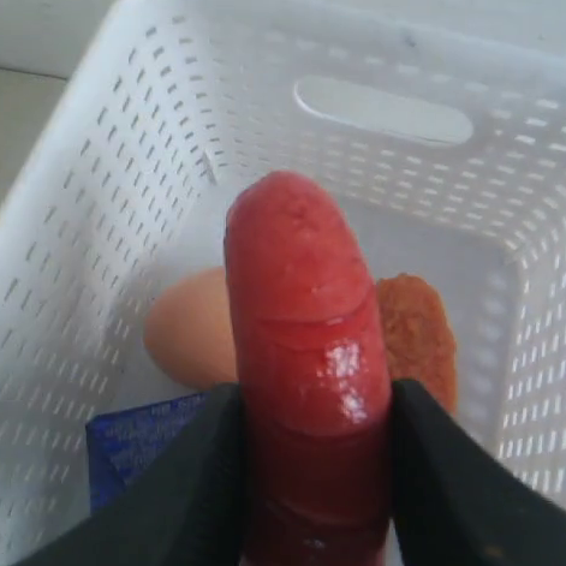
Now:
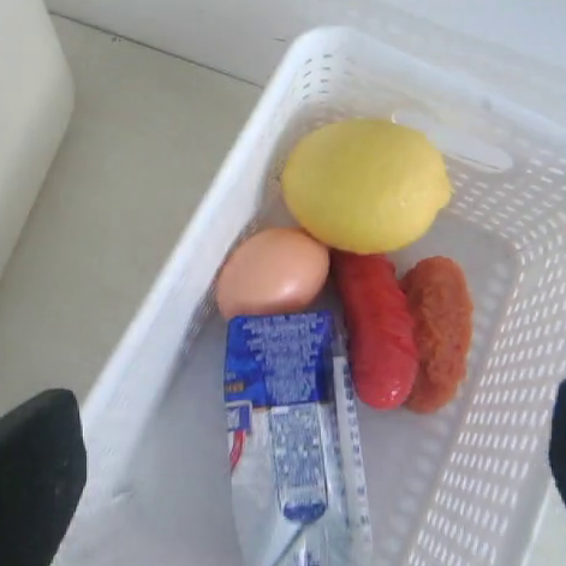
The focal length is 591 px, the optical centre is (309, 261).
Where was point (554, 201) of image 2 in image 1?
[546, 169]
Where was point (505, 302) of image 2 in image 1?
[511, 327]
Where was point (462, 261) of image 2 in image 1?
[441, 279]
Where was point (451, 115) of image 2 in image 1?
[367, 70]
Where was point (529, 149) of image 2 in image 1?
[490, 97]
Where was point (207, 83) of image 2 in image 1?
hidden
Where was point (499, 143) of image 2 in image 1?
[445, 98]
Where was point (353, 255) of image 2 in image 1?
hidden
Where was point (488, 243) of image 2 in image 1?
[473, 249]
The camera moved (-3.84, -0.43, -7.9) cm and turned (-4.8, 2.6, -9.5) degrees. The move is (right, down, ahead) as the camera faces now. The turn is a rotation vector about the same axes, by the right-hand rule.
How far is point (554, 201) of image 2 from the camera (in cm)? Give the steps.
Match in image 1: (546, 169)
Lens distortion: small
Without the rotation = (546, 169) rotated by (4.8, -2.6, 9.5) degrees = (534, 158)
Disparity in y = 158 − 201 = -43 px
Pixels from centre = 158 − 261 = -103 px
Depth = (focal length × move down − pixels from centre × move ahead) / disparity = (591 × (-0.43) − (-103) × (-7.9)) / (-43) = (-254.13 − 813.7) / (-43) = -1067.83 / (-43) = 24.8 cm
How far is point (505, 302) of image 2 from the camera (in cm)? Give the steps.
Match in image 1: (511, 327)
Lens distortion: small
Without the rotation = (511, 327) rotated by (4.8, -2.6, 9.5) degrees = (471, 306)
Disparity in x = 471 − 505 = -34 px
Pixels from centre = 471 − 309 = 162 px
Depth = (focal length × move right − pixels from centre × move ahead) / disparity = (591 × (-3.84) − 162 × (-7.9)) / (-34) = (-2269.44 − (-1279.8)) / (-34) = -989.64 / (-34) = 29.1 cm
